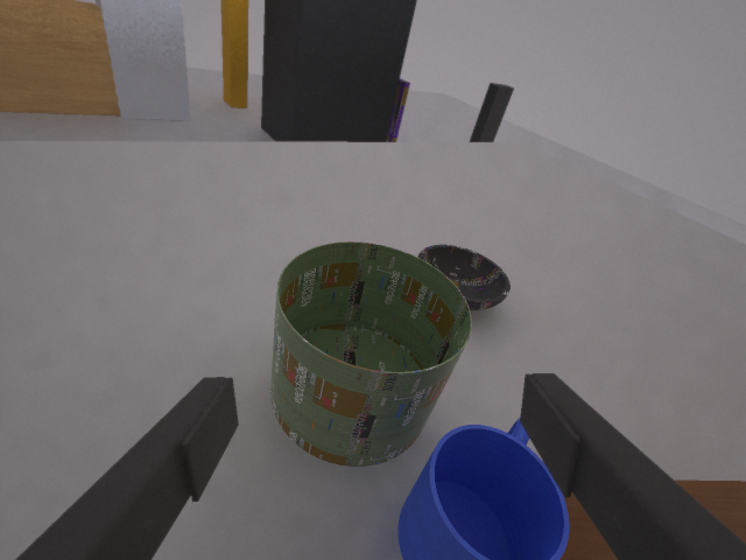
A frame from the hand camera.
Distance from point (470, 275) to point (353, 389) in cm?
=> 29.9
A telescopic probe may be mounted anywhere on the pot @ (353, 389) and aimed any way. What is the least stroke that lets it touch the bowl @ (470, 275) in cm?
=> 7.6
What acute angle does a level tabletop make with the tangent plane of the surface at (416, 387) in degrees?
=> 90
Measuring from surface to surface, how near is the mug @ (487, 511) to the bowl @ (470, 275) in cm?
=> 14.1
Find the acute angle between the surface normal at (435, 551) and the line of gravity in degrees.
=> 90
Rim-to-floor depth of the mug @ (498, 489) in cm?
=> 6.6
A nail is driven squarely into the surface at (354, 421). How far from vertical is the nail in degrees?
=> 90
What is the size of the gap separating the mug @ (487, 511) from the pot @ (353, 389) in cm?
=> 2.3
